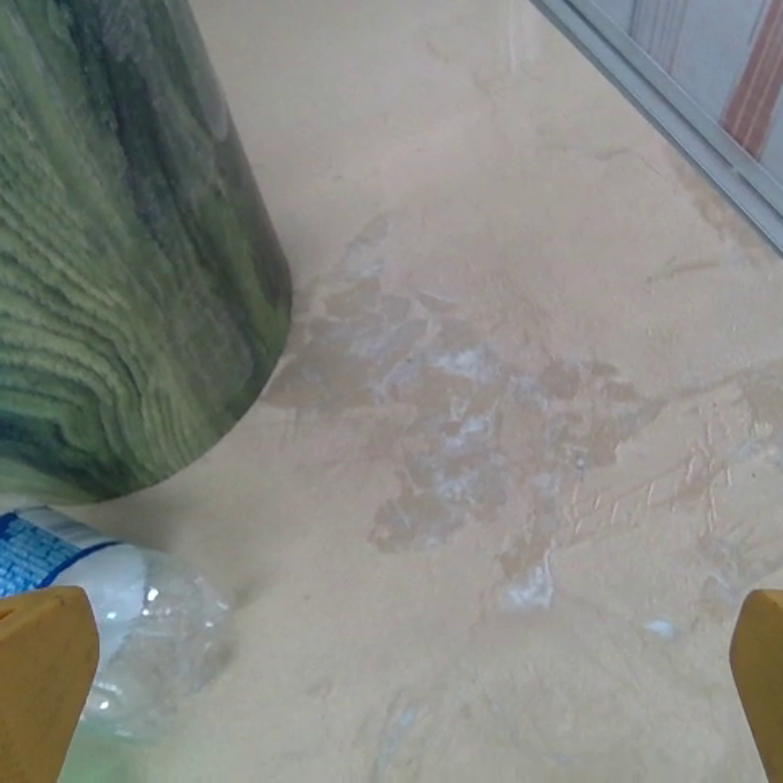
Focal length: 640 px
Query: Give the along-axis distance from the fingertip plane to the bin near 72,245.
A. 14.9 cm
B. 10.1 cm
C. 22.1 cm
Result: B
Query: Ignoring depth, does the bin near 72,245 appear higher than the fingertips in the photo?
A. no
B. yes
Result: B
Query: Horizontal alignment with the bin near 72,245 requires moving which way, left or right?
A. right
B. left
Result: B
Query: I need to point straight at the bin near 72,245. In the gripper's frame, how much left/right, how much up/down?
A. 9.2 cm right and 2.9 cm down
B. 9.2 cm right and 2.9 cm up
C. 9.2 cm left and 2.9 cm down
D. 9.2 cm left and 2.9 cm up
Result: D
